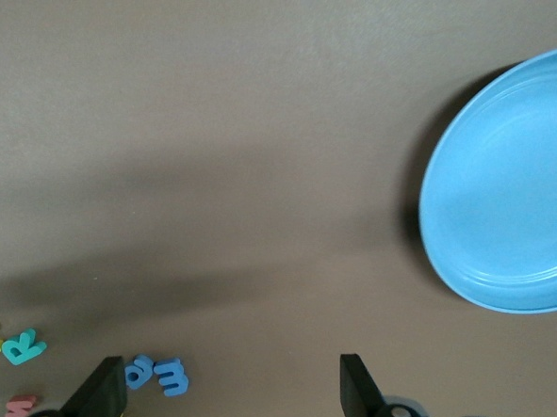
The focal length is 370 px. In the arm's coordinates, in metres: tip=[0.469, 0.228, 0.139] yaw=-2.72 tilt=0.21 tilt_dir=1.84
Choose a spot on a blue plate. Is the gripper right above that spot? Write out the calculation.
Blue plate: at (488, 193)
Where the gripper would land: (248, 243)
Error right in the picture ≈ 0.188 m
Error up in the picture ≈ 0.044 m
Picture right, in the arm's axes = (cos(yaw), sin(yaw)) = (cos(-2.72), sin(-2.72)) = (-0.912, -0.409)
Picture up, in the arm's axes = (-sin(yaw), cos(yaw)) = (0.409, -0.912)
Move = error right * picture right + error up * picture up = 0.188 * (-0.912, -0.409) + 0.044 * (0.409, -0.912) = (-0.153, -0.117) m
Goal = tip + move = (0.469, 0.228) + (-0.153, -0.117) = (0.316, 0.111) m
Length of the move = sqrt((-0.153)^2 + (-0.117)^2) = 0.193 m
Lined up (within 0.02 m)? 0.193 >= 0.02, so no
